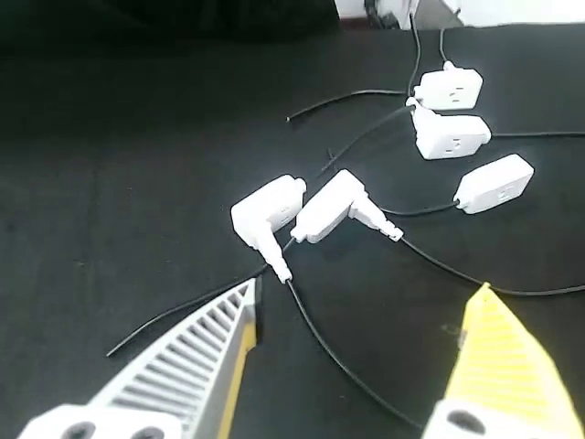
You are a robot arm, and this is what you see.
A string stretched from the spot at pixel [409, 345] to the spot at pixel [559, 333] would measure 9 cm.
In this image, the depth of the spot at pixel [225, 84] is roughly 34 cm.
Seen from the camera, the spot at pixel [296, 326] lies at a depth of 24 cm.
Comparing the spot at pixel [409, 345] and the spot at pixel [31, 96], the smaller distance from the camera belongs to the spot at pixel [409, 345].
Measured from the camera, the farther of the spot at pixel [56, 197] and the spot at pixel [559, 333] is the spot at pixel [56, 197].
The vector from the spot at pixel [225, 84] to the spot at pixel [239, 277] has a length of 17 cm.
From the lens, the spot at pixel [239, 277] is about 25 cm away.
